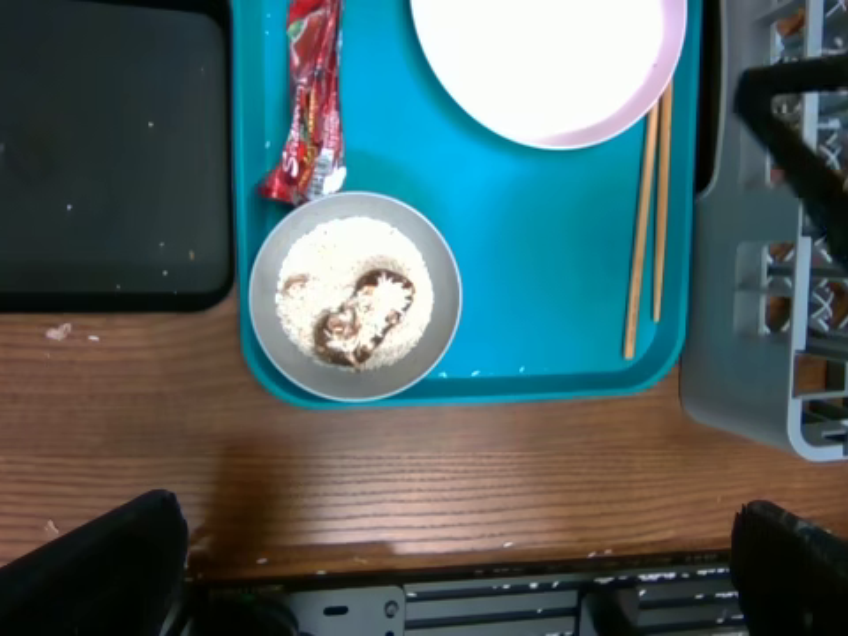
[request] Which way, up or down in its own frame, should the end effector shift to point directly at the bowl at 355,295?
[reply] down
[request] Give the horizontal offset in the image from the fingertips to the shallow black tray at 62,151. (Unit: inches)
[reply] left: 9.0
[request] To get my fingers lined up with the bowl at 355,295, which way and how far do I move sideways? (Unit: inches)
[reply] left: 2.5
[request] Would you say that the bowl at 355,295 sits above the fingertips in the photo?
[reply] yes
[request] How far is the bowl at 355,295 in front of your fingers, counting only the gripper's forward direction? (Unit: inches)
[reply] 9.7
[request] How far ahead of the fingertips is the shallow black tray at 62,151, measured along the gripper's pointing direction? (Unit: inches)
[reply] 10.4
